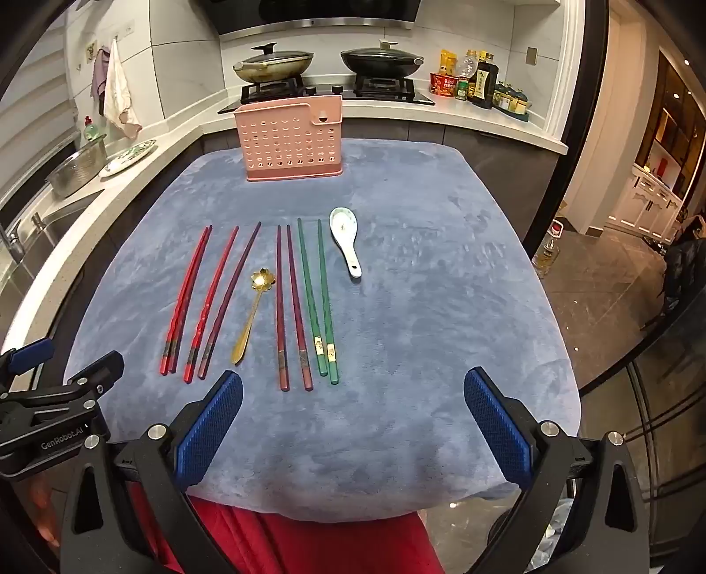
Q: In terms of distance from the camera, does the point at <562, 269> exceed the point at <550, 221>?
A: Yes
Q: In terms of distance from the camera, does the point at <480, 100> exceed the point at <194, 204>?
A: Yes
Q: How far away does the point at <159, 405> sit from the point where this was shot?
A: The distance between the lens and the point at <159, 405> is 21 cm.
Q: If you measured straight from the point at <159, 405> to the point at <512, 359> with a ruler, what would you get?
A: The real-world distance between the point at <159, 405> and the point at <512, 359> is approximately 37 cm.
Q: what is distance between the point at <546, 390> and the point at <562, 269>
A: Straight-line distance, the point at <546, 390> to the point at <562, 269>: 169 cm.
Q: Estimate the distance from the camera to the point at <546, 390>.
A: The point at <546, 390> lies at roughly 22 cm from the camera.
